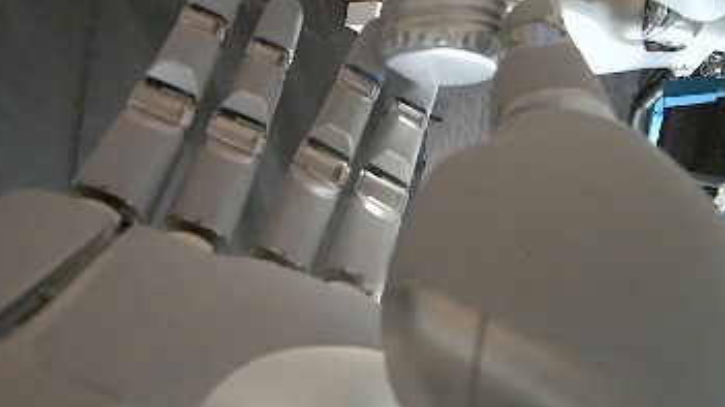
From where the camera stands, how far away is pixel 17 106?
0.425 metres

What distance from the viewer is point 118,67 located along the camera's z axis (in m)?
0.493

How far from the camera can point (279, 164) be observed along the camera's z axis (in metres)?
0.739

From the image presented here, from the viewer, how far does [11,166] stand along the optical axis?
0.433m

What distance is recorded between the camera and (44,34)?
0.429 meters

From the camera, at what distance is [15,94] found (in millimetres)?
422

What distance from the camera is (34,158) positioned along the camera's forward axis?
17.63 inches

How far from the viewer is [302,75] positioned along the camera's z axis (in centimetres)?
74.6
